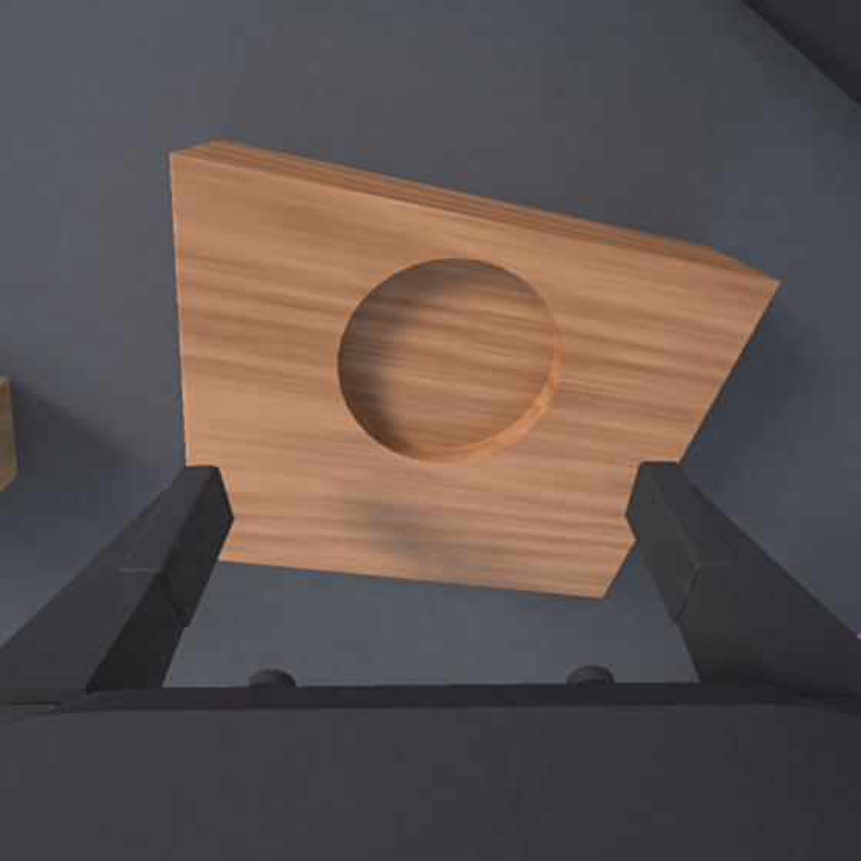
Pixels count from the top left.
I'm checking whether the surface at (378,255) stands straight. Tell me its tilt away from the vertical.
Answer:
90°
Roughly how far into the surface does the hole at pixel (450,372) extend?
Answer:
7mm
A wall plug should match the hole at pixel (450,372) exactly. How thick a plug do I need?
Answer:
53mm
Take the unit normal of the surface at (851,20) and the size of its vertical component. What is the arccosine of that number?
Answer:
90°
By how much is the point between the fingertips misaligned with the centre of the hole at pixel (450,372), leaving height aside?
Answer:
17mm
